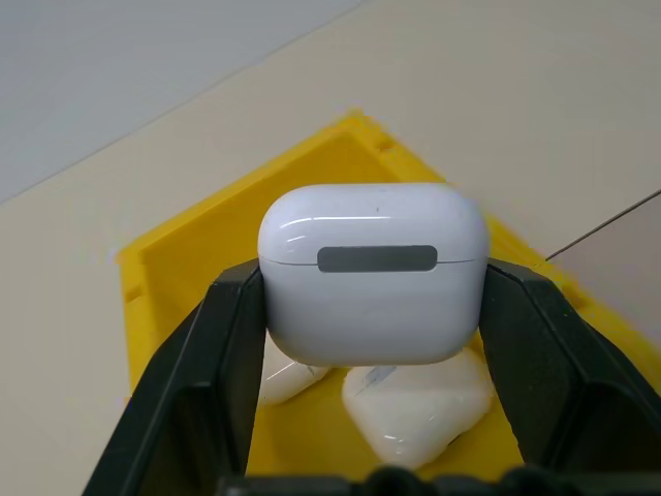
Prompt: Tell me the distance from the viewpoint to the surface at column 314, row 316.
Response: 8.5 cm

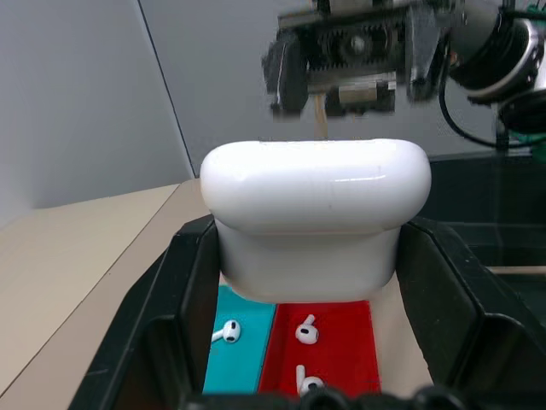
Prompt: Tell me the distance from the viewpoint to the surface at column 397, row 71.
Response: 15.3 cm

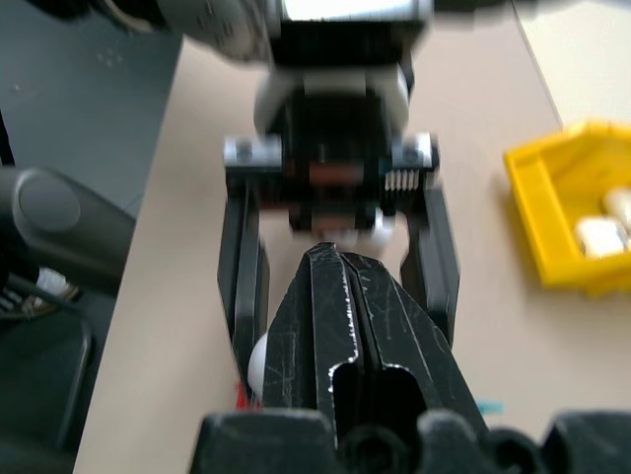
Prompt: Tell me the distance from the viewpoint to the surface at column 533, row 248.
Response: 27.5 cm

